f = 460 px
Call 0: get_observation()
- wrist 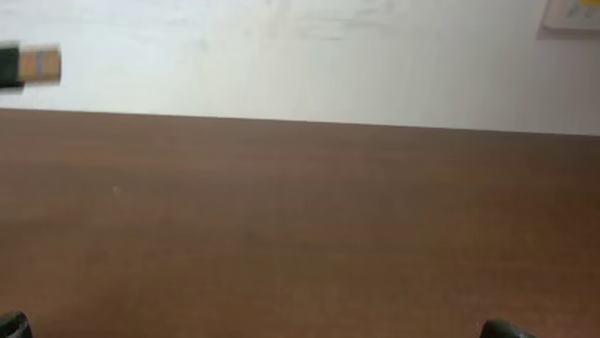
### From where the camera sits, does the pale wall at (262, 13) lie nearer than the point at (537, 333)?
No

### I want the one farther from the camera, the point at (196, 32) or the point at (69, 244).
The point at (196, 32)

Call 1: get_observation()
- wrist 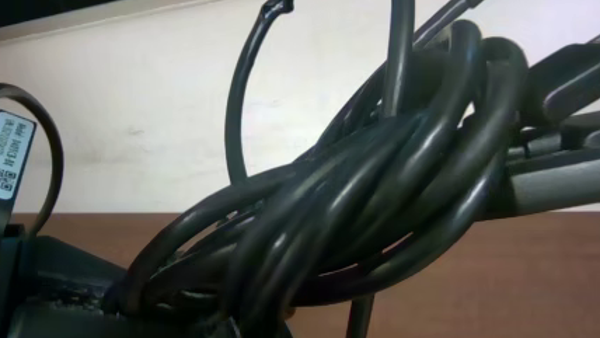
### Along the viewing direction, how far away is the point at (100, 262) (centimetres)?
Approx. 15.6 centimetres

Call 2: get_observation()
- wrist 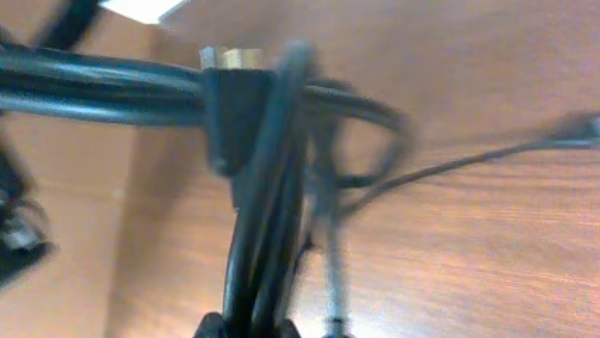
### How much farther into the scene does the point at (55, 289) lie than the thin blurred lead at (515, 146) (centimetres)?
Approx. 50.6 centimetres

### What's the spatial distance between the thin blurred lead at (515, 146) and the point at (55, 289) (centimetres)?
Approx. 89.5 centimetres

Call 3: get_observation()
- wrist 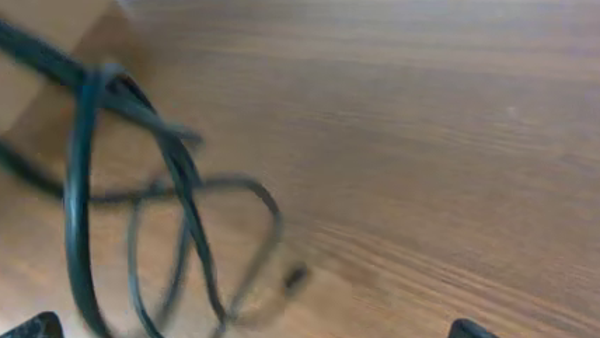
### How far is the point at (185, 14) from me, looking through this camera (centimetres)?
Approx. 88.2 centimetres

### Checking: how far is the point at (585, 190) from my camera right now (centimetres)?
Approx. 43.5 centimetres

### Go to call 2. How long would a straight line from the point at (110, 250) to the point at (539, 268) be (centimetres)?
Approx. 86.7 centimetres

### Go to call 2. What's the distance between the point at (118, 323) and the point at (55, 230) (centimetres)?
Approx. 23.5 centimetres

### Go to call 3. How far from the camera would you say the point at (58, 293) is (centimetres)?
Approx. 59.6 centimetres

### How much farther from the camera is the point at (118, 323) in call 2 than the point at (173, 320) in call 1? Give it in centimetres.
77.0 centimetres

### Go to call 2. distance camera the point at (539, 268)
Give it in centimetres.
Approx. 36.1 centimetres

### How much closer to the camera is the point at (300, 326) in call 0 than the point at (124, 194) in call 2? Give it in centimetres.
68.3 centimetres

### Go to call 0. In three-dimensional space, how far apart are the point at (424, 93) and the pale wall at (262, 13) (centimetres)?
Approx. 23.5 centimetres

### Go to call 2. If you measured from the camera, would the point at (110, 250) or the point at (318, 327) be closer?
The point at (318, 327)

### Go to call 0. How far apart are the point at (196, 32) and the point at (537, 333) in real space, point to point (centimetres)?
Approx. 47.5 centimetres

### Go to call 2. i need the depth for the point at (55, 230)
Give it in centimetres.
Approx. 90.0 centimetres

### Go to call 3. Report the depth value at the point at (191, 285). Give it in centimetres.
Approx. 52.6 centimetres

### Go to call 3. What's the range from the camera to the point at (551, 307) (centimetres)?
Approx. 39.0 centimetres

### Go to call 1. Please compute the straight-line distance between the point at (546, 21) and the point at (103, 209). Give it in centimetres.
Approx. 82.7 centimetres

